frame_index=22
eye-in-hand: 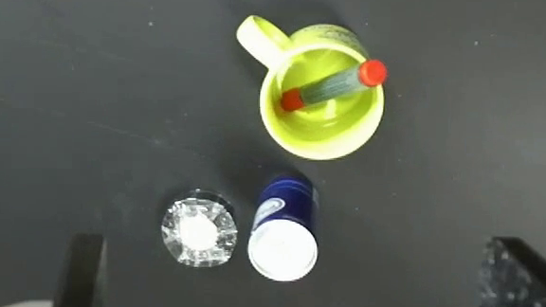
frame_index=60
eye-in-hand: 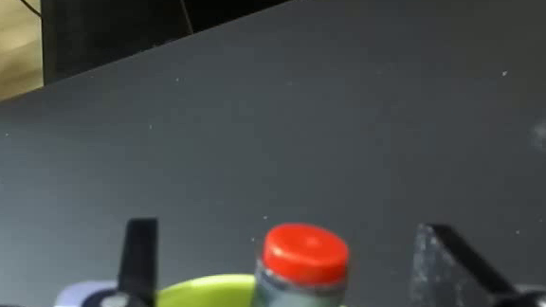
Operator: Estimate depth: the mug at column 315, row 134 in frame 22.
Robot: Maybe 0.576 metres.
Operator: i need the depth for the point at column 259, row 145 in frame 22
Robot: It's about 0.631 metres away.
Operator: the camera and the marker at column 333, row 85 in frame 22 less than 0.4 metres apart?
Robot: no
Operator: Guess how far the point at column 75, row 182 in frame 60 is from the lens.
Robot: The point at column 75, row 182 in frame 60 sits about 0.310 metres away.
